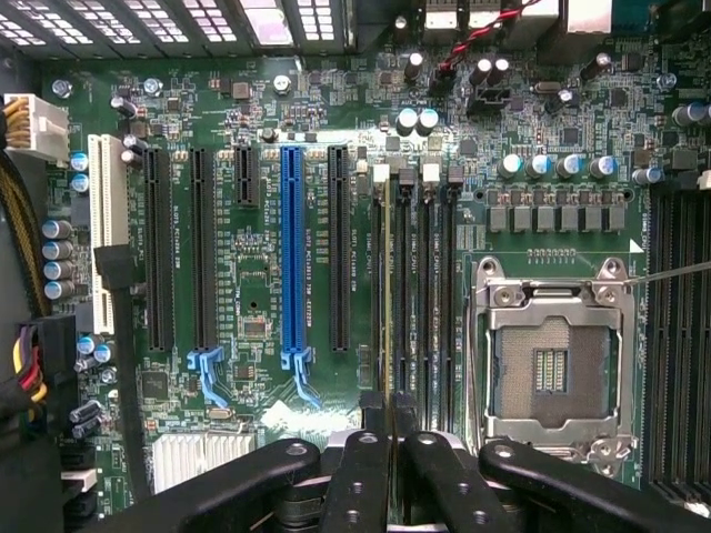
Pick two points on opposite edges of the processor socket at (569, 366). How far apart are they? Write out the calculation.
Real span ≈ 6.8 cm
Edge pixels: (486, 367), (632, 366)
Apparent span = √((632 - 486)² + (367 - 366)²) = 146 px
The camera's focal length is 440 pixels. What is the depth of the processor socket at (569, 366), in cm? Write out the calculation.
Distance = focal length × real span / apparent span = 440 × 6.8 / 146 = 20.5 cm
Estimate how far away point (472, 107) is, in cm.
18.9
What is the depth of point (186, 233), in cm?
20.0
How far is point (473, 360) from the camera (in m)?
0.195
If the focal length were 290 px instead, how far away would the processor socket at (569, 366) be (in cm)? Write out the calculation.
Distance = focal length × real span / apparent span = 290 × 6.8 / 146 = 13.5 cm
